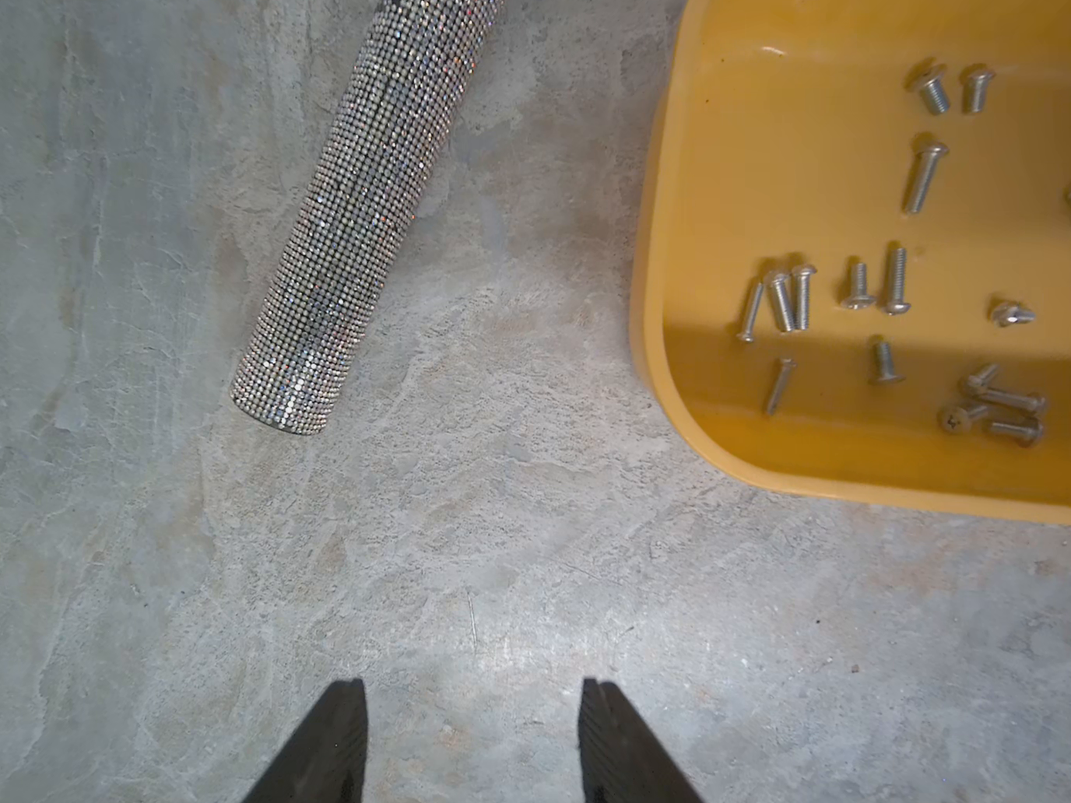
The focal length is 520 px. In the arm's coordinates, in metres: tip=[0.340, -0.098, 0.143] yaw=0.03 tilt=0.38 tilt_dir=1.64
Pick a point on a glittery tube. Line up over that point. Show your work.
Glittery tube: pixel (388, 157)
Where the gripper would land: (484, 492)
Offset right in the image ≈ -0.032 m
Offset up in the image ≈ 0.119 m
Image right, in the arm's axes = (cos(yaw), sin(yaw)) = (cos(0.03), sin(0.03)) = (1.000, 0.030)
Image up, in the arm's axes = (-sin(yaw), cos(yaw)) = (-0.030, 1.000)
Move = offset right * image right + offset up * image up = -0.032 * (1.000, 0.030) + 0.119 * (-0.030, 1.000) = (-0.036, 0.118) m
Target = tip + move = (0.340, -0.098) + (-0.036, 0.118) = (0.304, 0.020) m
Length of the move = sqrt((-0.036)^2 + 0.118^2) = 0.123 m
Lined up before moving (within 0.02 m)? 0.123 >= 0.02, so no
